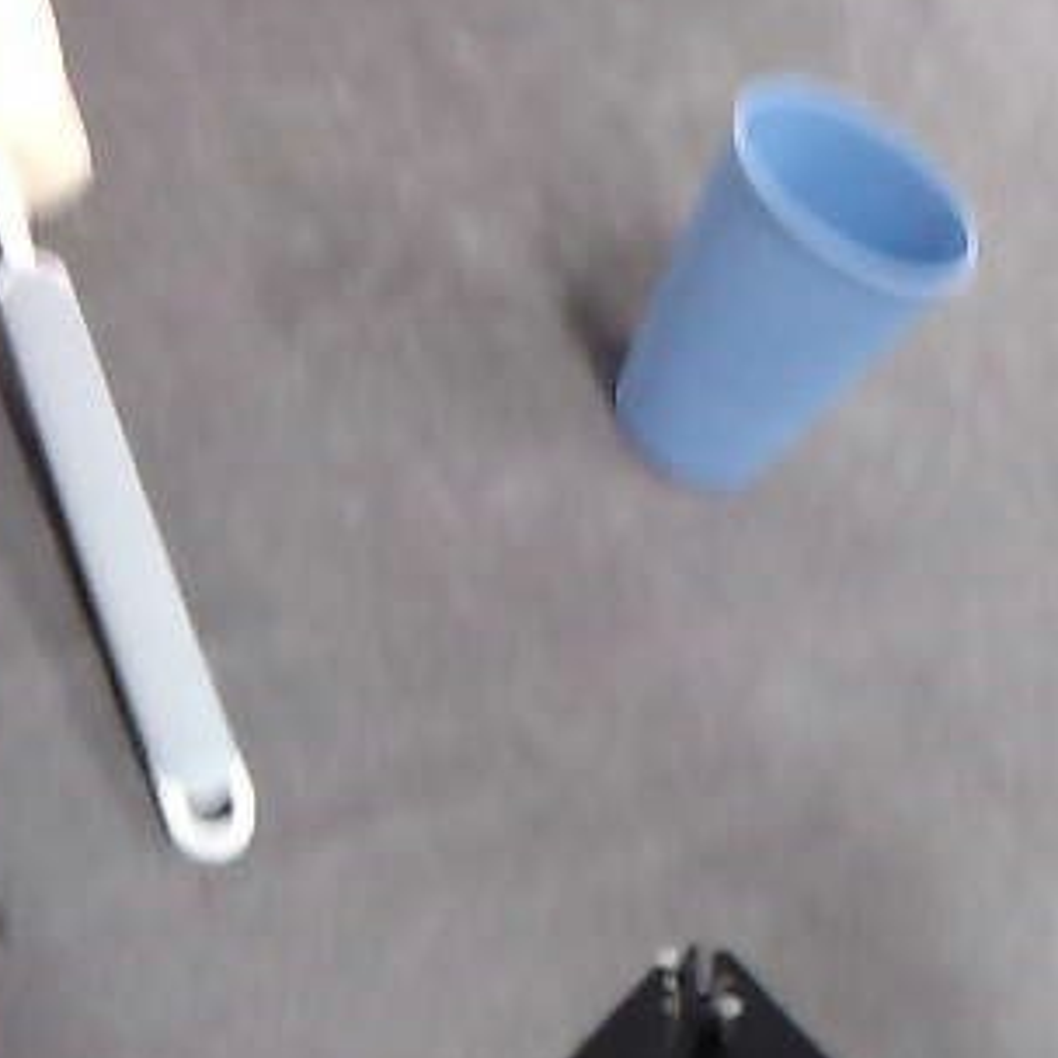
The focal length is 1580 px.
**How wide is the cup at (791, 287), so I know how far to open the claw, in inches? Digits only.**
3

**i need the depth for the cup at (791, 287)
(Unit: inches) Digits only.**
18

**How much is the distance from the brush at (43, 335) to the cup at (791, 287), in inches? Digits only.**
8

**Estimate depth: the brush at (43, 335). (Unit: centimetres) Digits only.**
39

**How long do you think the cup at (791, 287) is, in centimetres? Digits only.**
13

